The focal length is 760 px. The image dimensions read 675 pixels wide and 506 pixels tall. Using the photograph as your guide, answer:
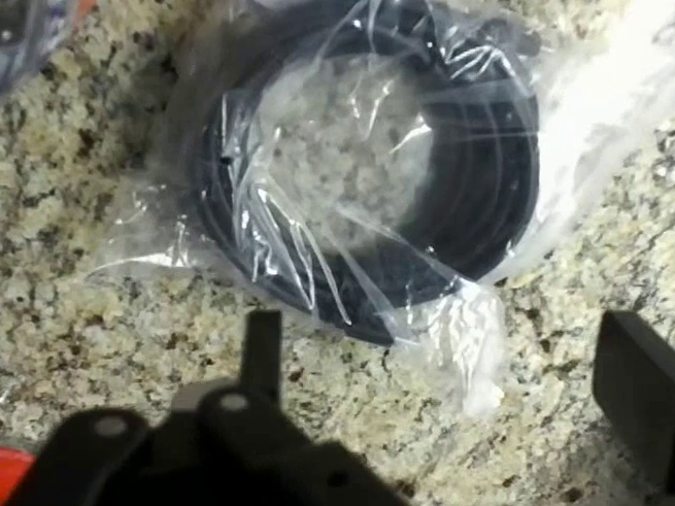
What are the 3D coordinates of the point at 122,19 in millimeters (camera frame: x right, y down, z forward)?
(-76, -82, 265)

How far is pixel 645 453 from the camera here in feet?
0.47

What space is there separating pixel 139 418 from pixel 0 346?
0.22 m

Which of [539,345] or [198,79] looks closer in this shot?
[198,79]

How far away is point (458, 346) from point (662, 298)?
3.78 inches

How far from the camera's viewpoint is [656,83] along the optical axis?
1.008 feet

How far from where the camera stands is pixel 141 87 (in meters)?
0.28

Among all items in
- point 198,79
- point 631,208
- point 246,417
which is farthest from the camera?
point 631,208

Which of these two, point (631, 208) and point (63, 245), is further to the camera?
point (631, 208)

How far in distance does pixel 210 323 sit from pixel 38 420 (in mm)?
88

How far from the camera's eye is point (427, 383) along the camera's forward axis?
13.70 inches

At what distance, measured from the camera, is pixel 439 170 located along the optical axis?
1.006 ft

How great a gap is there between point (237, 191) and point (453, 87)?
9.0 centimetres

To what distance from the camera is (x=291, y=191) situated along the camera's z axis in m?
0.30

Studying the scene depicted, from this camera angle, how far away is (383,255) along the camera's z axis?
0.31 m

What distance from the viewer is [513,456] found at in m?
0.37

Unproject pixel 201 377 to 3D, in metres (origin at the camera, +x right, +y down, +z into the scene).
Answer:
(-0.060, 0.055, 0.327)

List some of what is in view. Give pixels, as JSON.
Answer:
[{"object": "black cable", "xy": [483, 184]}]
